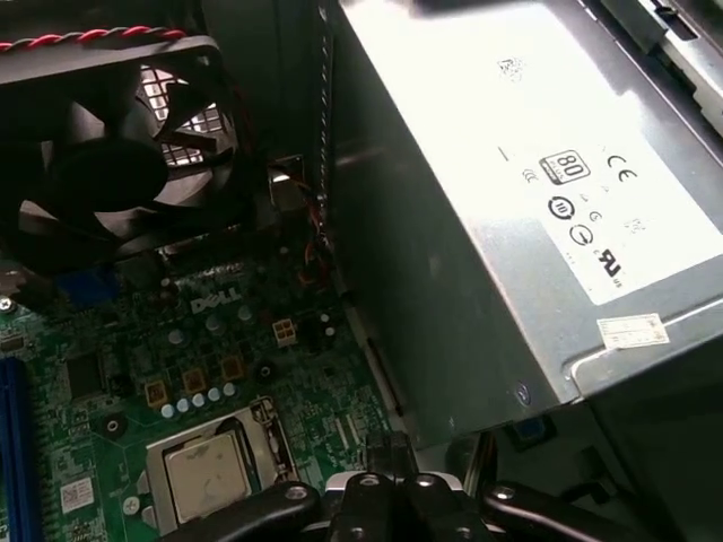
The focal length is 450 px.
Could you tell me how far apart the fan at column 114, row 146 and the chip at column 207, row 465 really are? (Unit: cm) 14.1 cm.
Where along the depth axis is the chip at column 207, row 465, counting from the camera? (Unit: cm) 20.1 cm.
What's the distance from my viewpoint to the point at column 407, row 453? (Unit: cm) 13.3 cm.
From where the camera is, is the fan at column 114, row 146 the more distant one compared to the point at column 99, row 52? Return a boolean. True
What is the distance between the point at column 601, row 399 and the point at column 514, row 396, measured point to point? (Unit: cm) 15.6 cm.
